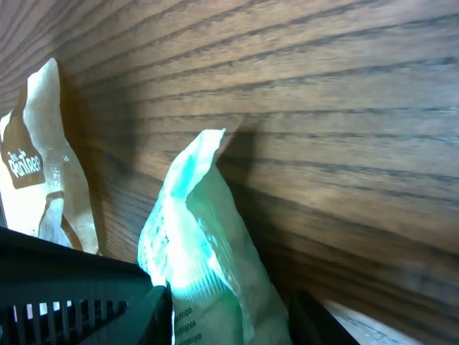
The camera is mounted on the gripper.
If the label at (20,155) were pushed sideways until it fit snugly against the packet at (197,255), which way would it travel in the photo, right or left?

right

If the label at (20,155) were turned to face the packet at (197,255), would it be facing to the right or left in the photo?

right

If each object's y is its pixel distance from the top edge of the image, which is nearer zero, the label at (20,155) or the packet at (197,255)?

the label

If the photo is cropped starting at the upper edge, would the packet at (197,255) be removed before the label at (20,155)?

no

